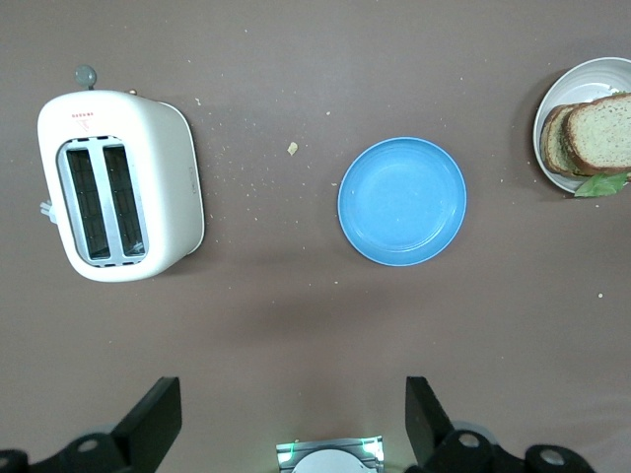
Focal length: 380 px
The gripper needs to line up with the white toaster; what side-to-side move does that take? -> Left 9.0 inches
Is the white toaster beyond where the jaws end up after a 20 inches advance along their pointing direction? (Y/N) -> N
